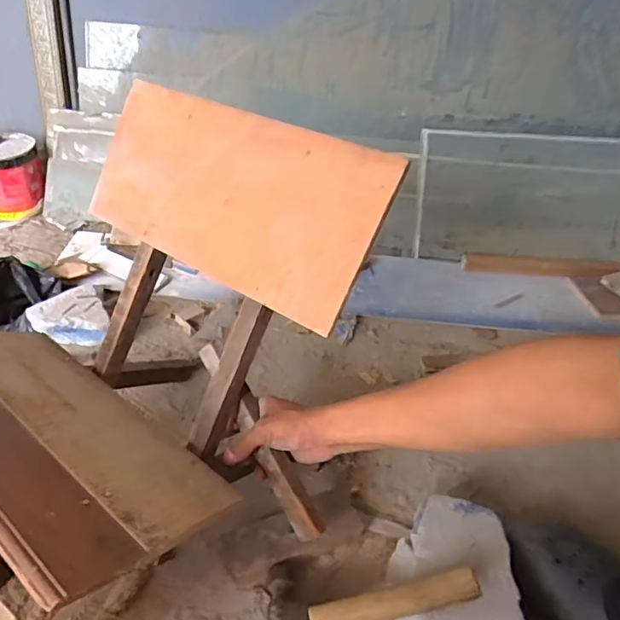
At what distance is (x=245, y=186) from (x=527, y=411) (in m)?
0.329

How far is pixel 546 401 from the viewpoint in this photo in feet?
1.388

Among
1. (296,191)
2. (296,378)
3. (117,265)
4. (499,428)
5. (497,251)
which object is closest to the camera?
(499,428)

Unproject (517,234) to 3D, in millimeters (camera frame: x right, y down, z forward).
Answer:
(461, -175, 1293)

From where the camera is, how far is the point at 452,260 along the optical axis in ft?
4.151

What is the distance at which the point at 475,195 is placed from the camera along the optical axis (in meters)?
1.278

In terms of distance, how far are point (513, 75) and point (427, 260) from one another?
0.508 meters

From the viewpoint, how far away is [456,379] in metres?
0.467

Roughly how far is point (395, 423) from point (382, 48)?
979 mm

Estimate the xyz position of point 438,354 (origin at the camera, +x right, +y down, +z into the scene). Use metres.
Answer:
(0.218, 0.077, 0.977)

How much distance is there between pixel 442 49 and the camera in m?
1.222

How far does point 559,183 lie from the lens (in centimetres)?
132.1

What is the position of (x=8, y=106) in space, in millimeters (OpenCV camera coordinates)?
(-747, -506, 1171)

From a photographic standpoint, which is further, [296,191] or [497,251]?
[497,251]

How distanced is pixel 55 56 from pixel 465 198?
3.271 feet

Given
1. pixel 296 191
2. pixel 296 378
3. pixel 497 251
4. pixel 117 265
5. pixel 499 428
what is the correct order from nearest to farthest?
pixel 499 428 < pixel 296 191 < pixel 296 378 < pixel 117 265 < pixel 497 251

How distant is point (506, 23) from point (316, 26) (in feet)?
1.430

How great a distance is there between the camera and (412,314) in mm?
1090

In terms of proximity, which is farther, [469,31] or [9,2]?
[469,31]

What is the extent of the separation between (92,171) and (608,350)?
1079 millimetres

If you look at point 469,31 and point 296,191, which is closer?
point 296,191

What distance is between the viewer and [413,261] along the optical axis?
3.993 feet

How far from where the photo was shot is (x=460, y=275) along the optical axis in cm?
120.6
